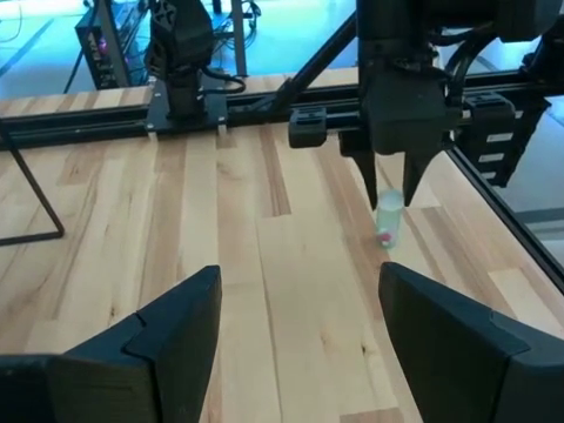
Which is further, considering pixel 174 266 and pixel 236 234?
pixel 236 234

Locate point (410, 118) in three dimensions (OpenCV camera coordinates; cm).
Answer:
(8.8, -6.4, 26.6)

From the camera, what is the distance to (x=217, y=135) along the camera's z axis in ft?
1.94

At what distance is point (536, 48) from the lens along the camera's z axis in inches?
26.02

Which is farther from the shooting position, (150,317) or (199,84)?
(199,84)

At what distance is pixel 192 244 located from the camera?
42.0 centimetres

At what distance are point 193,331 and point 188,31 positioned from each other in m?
0.51

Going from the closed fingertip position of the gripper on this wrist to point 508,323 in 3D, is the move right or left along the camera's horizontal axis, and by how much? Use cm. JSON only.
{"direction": "right", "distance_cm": 3.6}

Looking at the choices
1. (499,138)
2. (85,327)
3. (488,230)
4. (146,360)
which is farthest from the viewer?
(499,138)

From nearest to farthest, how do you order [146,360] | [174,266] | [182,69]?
[146,360], [174,266], [182,69]

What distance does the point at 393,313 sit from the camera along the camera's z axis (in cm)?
9.7

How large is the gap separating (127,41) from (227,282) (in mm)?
1987

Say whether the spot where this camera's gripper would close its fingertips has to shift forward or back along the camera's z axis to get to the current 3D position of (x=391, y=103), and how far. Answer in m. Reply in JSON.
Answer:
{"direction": "forward", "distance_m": 0.166}

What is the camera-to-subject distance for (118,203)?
1.553 feet

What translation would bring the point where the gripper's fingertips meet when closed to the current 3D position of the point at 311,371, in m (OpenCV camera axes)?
(0.019, 0.112, 0.203)

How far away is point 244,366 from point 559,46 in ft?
2.25

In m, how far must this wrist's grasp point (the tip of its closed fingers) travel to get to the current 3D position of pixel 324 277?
0.28

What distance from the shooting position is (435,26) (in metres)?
0.27

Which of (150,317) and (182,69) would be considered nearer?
(150,317)

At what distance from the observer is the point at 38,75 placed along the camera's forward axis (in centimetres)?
272.3

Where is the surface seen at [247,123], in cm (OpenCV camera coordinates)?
(-5.6, -14.0, 61.0)

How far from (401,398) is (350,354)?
0.05 m

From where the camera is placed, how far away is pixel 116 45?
1669mm

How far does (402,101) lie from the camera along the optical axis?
0.28m

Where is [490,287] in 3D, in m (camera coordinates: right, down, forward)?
(0.201, 0.073, 0.374)

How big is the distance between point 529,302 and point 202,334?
0.38m

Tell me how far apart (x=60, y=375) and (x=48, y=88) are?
3.11m
